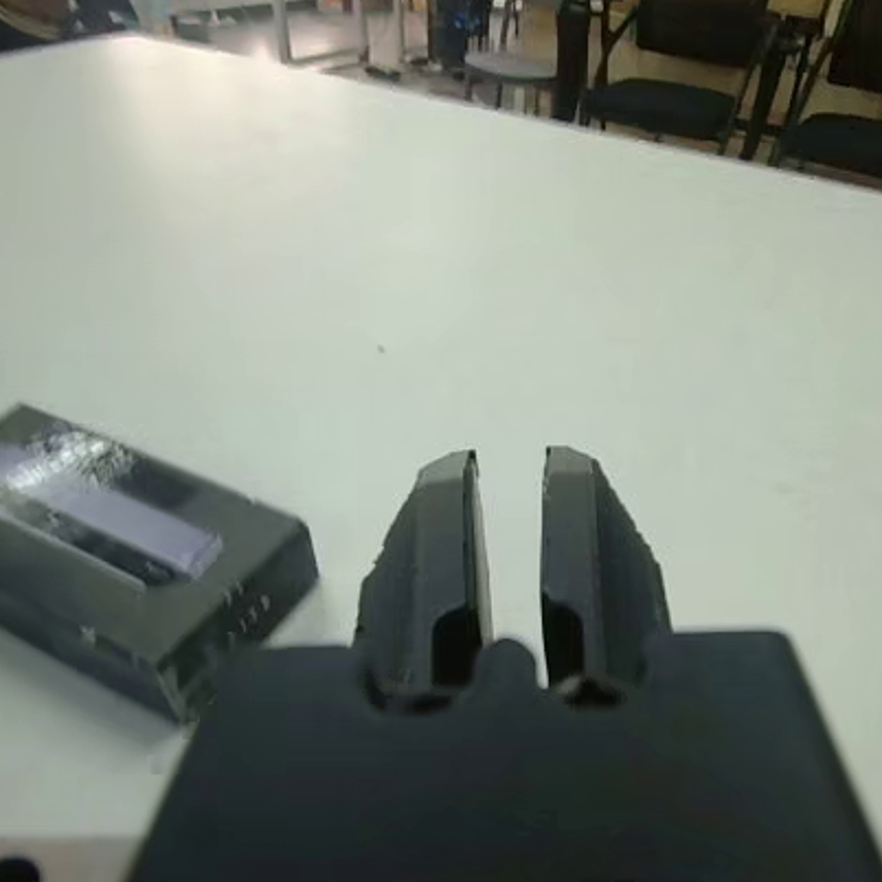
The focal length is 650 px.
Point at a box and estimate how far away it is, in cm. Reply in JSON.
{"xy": [130, 567], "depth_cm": 17.2}
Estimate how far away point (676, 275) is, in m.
0.383
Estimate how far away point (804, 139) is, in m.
2.099
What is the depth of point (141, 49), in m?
0.729
